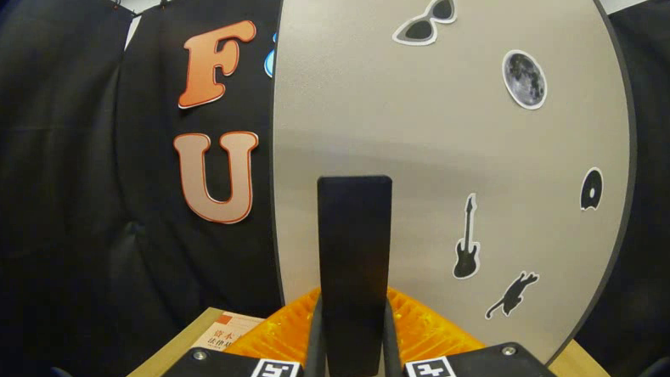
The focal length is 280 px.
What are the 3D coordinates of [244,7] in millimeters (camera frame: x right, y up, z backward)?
(-299, 634, -652)

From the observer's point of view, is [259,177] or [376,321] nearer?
[376,321]

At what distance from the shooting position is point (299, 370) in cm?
7.1

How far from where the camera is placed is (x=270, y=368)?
7.0cm

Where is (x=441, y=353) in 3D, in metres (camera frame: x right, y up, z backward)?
(0.036, -0.069, -0.078)

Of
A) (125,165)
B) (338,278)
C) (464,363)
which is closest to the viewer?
(464,363)

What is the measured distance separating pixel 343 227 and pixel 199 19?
96.4 cm

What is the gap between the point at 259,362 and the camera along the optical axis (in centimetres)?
7.3

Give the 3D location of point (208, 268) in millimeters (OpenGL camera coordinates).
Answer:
(-376, -274, -734)

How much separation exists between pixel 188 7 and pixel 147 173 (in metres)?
0.67

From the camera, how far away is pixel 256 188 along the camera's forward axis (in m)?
0.69

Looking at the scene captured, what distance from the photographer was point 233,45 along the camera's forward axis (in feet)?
2.16

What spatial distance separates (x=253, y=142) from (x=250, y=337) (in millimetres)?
635

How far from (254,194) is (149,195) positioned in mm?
362

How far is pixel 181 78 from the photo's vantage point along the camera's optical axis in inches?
26.84

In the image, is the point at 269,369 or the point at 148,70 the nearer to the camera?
the point at 269,369

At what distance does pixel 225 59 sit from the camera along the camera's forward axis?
2.177 ft

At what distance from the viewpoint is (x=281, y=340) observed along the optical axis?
94 mm

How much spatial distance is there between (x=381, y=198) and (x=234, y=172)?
2.087ft

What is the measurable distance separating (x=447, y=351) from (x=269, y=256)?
2.238 ft

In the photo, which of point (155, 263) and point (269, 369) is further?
point (155, 263)

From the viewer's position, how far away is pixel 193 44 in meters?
0.67

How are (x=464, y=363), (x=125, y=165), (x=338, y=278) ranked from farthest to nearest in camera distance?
(x=125, y=165), (x=338, y=278), (x=464, y=363)
